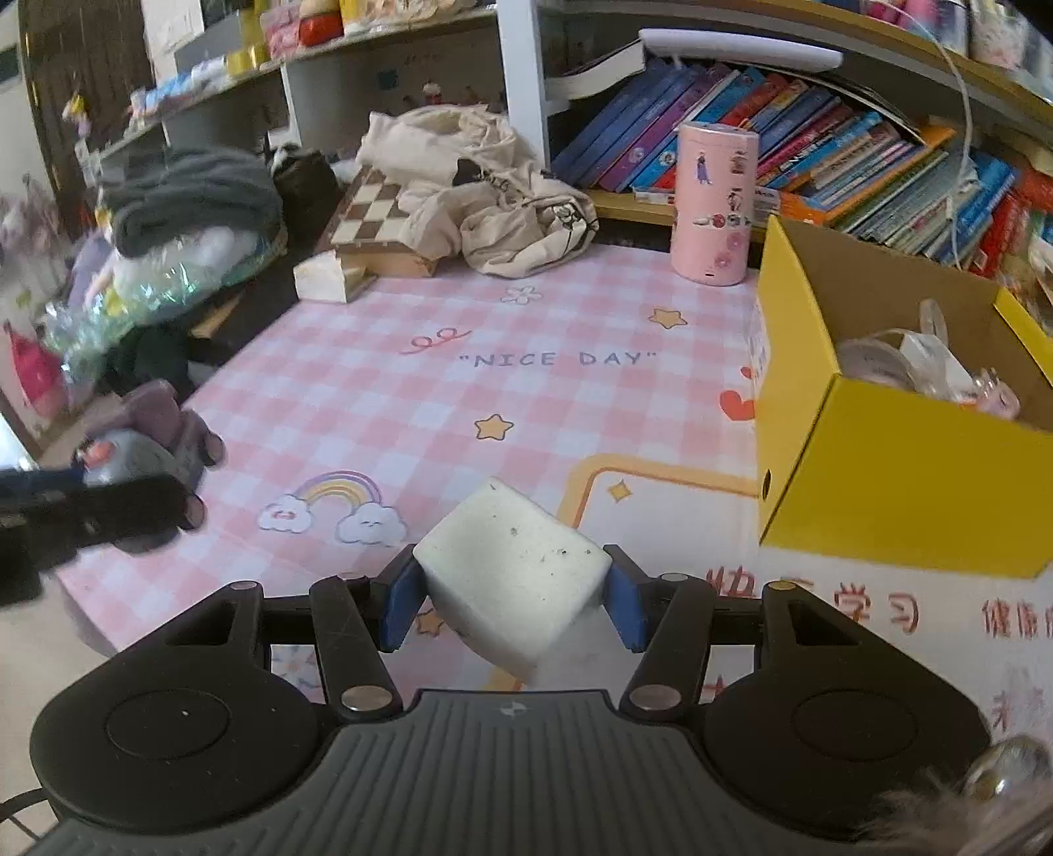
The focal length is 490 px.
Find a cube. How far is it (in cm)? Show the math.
Position in the image: (511, 583)
Edge pixels: (456, 631), (556, 519)
Size in the image = √((556 - 456)² + (631 - 519)²) = 150 px
True size ≈ 4.1 cm
Distance = focal length × true size / size in the image = 490 × 4.1 / 150 = 13.4 cm
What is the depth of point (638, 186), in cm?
55.1
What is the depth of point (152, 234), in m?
0.401
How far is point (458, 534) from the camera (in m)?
0.133
